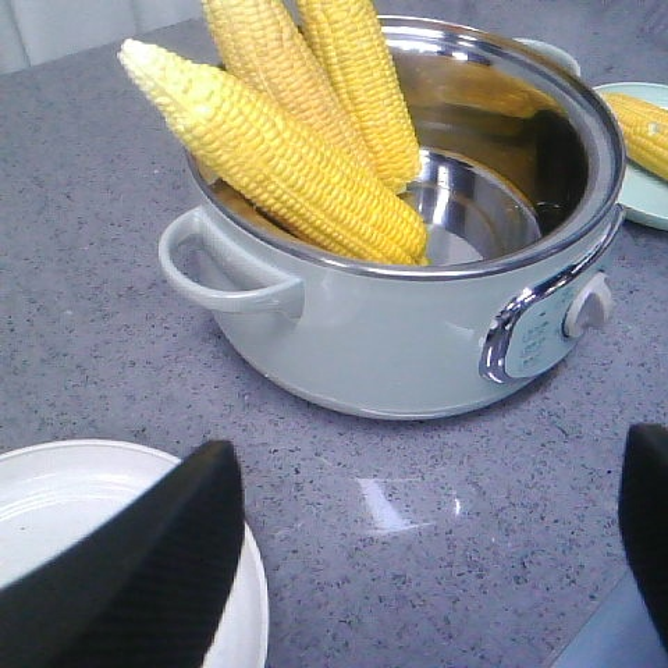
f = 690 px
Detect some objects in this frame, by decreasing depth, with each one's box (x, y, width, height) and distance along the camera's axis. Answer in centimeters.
- light gray cooking pot: [160, 17, 465, 402], 46.4 cm
- yellow corn cob: [296, 0, 124, 192], 39.8 cm
- yellow corn cob: [202, 0, 170, 166], 36.6 cm
- white plate: [0, 440, 269, 228], 35.0 cm
- yellow corn cob: [118, 39, 308, 225], 32.5 cm

